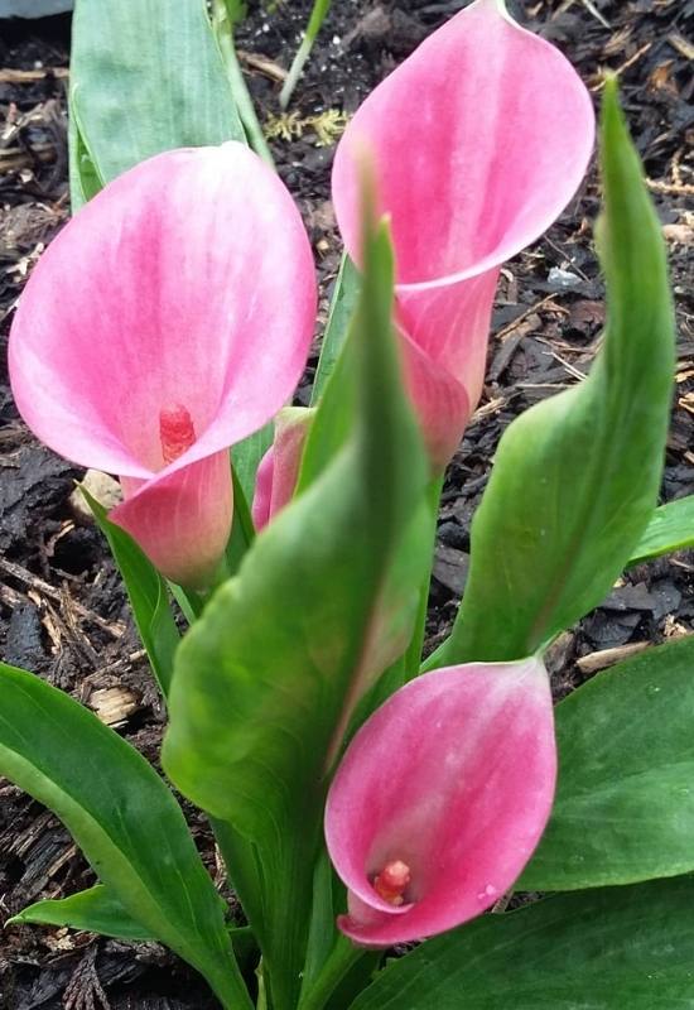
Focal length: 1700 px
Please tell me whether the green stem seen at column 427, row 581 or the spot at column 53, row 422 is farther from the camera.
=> green stem seen at column 427, row 581
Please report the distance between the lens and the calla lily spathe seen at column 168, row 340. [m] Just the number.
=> 0.41
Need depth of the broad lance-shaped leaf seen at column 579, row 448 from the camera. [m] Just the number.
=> 0.37
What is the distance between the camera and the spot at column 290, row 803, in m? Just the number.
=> 0.41
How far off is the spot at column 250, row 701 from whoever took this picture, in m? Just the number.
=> 0.34
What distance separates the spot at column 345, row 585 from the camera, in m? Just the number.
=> 0.32
